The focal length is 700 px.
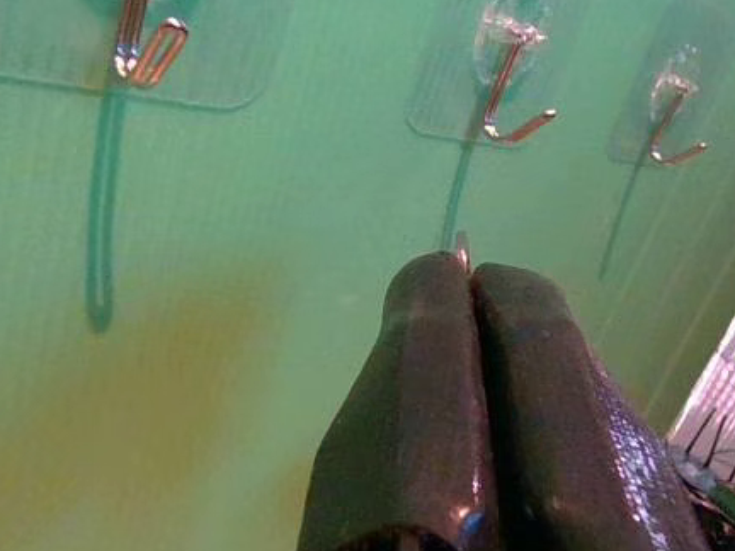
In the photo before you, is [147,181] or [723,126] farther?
[723,126]

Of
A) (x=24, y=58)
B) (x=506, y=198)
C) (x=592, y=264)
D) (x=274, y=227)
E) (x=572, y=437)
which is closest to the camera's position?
(x=572, y=437)

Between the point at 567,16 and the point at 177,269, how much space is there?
115 millimetres

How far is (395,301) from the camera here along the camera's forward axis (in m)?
0.083

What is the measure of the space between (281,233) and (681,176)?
0.625ft

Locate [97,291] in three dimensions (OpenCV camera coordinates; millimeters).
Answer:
(-48, 3, 127)

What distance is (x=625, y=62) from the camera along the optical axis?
0.199m

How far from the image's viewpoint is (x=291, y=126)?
0.136 metres

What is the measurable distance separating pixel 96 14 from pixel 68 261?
42 millimetres

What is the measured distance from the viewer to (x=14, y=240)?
0.113m

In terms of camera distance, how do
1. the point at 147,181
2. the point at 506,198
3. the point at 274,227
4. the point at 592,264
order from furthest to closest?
the point at 592,264 > the point at 506,198 > the point at 274,227 > the point at 147,181

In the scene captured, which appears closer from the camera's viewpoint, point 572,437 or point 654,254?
point 572,437

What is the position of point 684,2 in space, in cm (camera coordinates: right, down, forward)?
(9.9, -8.5, 20.3)

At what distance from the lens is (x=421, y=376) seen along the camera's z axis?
0.066 metres

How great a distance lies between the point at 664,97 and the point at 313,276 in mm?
144

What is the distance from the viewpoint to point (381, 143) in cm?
15.4

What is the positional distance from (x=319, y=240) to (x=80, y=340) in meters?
0.054

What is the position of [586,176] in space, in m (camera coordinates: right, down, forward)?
(0.072, -0.032, 0.220)

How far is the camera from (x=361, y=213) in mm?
162

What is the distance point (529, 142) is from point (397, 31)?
0.064 meters

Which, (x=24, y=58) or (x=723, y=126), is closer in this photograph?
(x=24, y=58)

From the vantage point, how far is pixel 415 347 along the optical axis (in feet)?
0.228

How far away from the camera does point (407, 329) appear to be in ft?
0.238
